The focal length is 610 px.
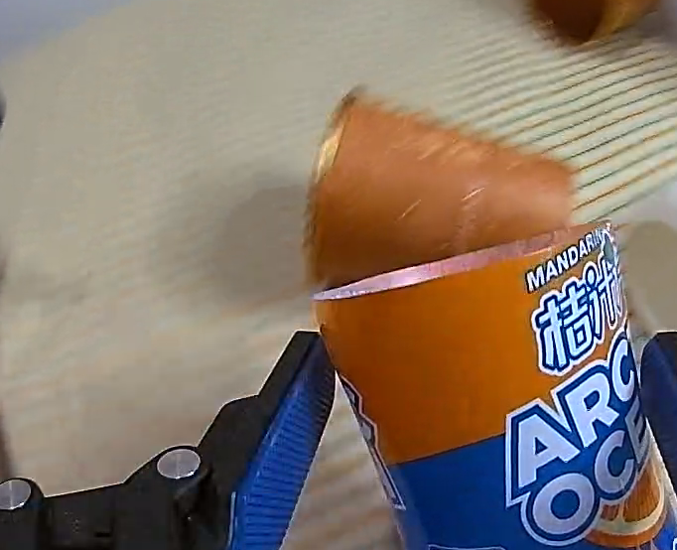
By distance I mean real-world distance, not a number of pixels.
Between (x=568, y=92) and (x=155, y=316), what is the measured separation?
0.23 meters

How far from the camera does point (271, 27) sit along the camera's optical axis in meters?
0.36

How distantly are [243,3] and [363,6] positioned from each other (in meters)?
0.09

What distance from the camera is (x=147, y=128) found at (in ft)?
1.03

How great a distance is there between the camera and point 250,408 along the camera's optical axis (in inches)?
3.87

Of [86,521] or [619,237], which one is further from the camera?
[619,237]

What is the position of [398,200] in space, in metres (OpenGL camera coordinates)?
(0.019, 0.023, -0.189)

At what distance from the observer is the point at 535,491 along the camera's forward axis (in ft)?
0.29

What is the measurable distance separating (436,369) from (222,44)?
321 millimetres

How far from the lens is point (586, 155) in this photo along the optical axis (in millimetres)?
267

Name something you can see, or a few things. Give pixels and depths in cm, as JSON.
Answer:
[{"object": "orange-and-blue drink cup", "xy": [531, 479], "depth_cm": 8.9}]

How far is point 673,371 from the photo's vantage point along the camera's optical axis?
9.1 cm

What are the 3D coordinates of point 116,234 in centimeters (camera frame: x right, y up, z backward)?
(-10.3, 1.5, -26.9)

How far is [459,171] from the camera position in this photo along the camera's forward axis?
18.9 centimetres

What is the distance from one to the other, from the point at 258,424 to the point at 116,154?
0.818ft

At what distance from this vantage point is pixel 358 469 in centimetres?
19.3

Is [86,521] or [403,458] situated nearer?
[86,521]

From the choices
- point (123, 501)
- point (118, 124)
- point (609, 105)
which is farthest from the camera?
point (118, 124)
